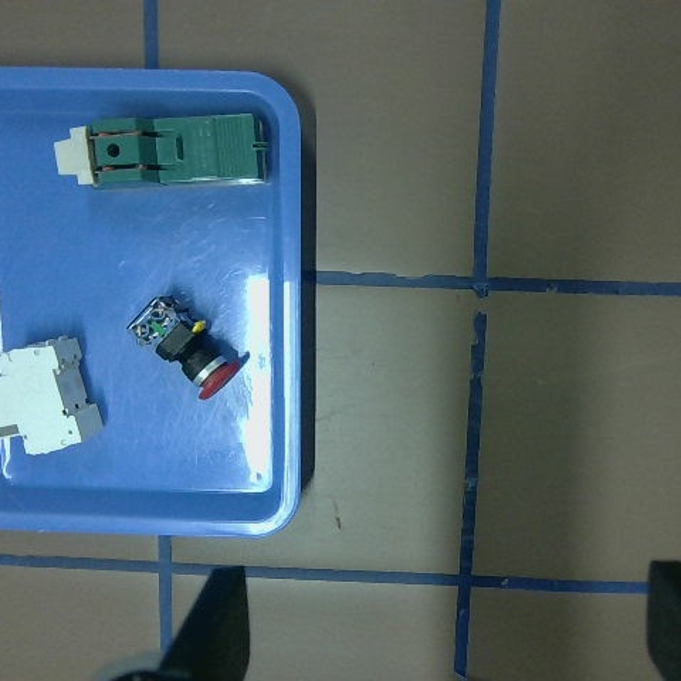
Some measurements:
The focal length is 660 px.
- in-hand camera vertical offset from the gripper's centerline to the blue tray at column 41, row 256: 3 inches up
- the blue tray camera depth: 19 inches
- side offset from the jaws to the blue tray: 11 inches left
